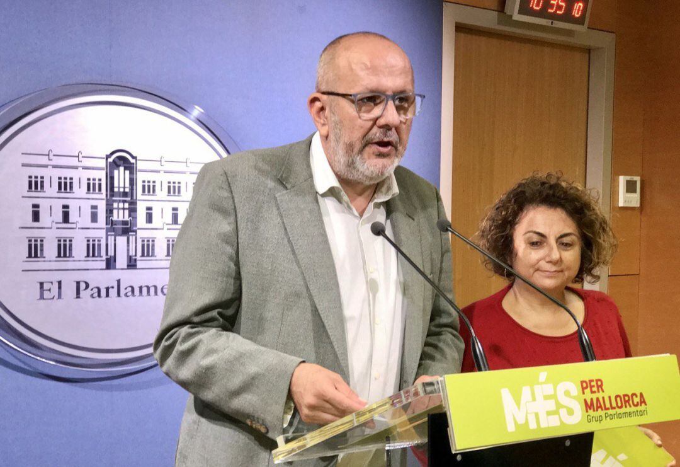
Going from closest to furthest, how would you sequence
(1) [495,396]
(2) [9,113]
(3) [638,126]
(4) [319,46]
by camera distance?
(1) [495,396] < (2) [9,113] < (4) [319,46] < (3) [638,126]

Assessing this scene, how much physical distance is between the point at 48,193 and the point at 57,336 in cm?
45

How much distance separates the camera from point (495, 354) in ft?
5.58

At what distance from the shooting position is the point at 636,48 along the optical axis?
3.57 meters

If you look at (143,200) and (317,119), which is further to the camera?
(143,200)

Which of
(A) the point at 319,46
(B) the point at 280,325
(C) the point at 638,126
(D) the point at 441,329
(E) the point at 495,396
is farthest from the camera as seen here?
(C) the point at 638,126

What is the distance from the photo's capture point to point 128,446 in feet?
7.27

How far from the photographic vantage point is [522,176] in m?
3.43

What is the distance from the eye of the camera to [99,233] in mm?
2135

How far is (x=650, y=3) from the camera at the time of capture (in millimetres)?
3580

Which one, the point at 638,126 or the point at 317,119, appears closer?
the point at 317,119

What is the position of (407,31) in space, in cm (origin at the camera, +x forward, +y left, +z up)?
(278, -29, 85)

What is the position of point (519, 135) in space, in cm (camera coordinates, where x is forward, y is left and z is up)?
(339, -92, 50)

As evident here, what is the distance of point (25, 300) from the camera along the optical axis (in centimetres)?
203

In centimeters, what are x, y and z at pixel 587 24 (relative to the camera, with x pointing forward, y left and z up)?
(327, -122, 103)

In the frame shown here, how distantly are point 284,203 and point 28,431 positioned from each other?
4.23 ft

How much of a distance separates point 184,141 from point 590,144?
2.30 metres

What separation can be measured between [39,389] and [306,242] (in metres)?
1.22

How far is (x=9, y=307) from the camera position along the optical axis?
79.0 inches

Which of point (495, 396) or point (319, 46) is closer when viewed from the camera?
point (495, 396)

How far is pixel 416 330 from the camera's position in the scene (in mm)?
1411

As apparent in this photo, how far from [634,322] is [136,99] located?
2865 mm

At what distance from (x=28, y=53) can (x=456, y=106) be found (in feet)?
6.24
